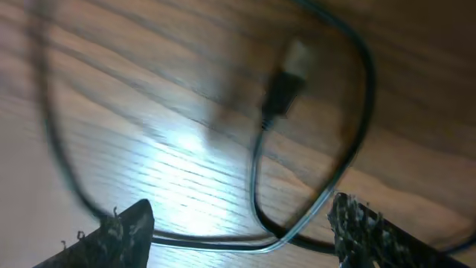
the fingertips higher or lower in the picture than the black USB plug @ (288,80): lower
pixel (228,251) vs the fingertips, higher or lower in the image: lower
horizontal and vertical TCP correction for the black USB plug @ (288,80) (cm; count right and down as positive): [3, -4]
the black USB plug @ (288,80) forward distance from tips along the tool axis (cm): 5
